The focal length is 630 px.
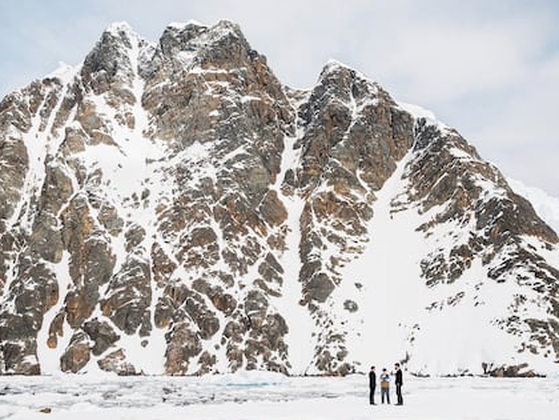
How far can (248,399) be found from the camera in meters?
51.4

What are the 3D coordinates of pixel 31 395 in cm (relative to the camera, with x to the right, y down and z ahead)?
(-2345, 1754, 6025)

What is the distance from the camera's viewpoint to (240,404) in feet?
142

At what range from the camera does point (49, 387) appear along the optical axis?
2966 inches

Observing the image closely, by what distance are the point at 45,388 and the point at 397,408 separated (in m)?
49.3

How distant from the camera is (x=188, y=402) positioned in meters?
48.8

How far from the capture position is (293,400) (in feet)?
156

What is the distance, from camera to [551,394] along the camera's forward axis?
51262 millimetres

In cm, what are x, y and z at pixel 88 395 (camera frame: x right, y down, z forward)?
(-1775, 1726, 5908)

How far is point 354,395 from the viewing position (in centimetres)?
5464

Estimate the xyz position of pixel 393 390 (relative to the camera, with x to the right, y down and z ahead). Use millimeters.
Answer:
(11173, 17649, 61028)

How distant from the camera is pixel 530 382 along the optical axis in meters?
74.2

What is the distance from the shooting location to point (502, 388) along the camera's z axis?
57.6 metres
